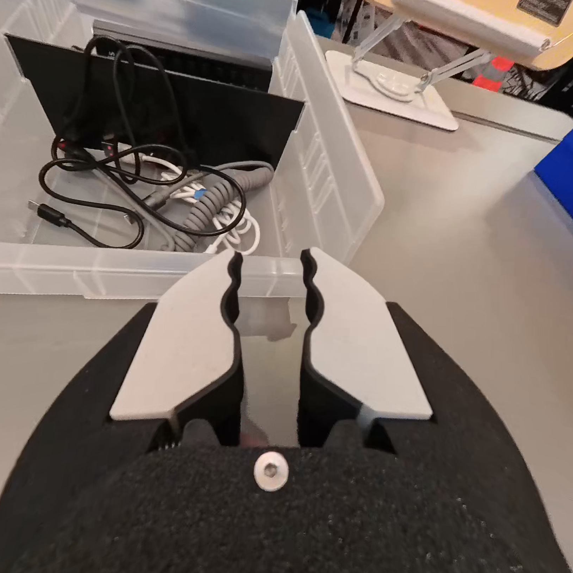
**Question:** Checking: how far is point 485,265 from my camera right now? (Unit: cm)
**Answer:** 31.2

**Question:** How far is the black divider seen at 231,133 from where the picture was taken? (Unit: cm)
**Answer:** 23.5

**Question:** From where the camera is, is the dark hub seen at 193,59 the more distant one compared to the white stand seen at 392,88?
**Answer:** Nope

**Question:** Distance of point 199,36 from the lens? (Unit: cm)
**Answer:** 28.0

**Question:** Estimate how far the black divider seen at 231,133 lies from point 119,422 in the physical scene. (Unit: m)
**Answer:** 0.238

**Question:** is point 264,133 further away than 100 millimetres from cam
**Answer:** Yep

